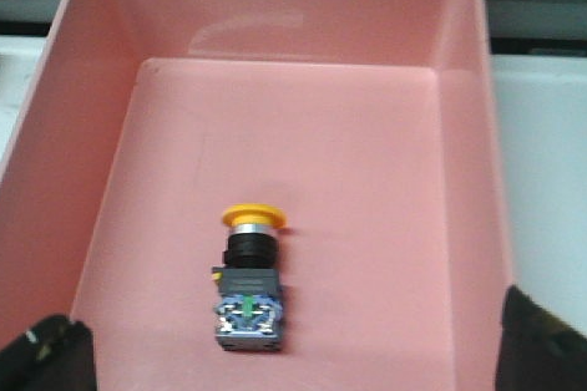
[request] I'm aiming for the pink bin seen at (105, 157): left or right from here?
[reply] left
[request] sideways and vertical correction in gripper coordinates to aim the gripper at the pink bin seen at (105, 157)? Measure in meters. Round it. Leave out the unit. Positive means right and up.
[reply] [-0.12, -0.05]
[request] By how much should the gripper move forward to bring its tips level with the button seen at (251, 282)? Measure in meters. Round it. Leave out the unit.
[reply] 0.19
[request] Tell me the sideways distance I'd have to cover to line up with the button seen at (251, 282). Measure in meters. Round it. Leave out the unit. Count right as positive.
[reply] -0.02
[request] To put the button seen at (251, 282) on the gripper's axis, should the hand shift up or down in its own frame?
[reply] down
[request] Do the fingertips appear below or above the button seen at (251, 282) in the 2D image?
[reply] below
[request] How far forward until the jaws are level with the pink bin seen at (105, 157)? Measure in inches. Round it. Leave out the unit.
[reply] 11
